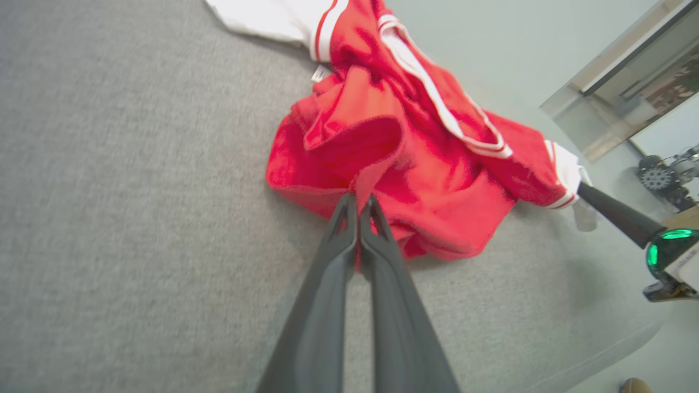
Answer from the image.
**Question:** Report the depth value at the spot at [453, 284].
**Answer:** The camera is 18.5 cm from the spot at [453, 284].

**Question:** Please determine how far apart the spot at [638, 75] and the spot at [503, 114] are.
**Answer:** I'd say 514.5 cm.

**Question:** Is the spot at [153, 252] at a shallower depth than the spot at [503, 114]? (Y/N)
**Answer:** Y

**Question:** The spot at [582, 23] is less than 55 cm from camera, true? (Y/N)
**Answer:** N

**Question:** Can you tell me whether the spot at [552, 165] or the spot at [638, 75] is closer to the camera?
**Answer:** the spot at [552, 165]

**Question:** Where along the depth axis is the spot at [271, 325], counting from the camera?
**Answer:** I'd estimate 12.7 cm.

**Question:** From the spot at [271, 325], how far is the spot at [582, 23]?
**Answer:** roughly 121.0 cm

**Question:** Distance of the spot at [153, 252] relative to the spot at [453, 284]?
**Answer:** 17.8 cm

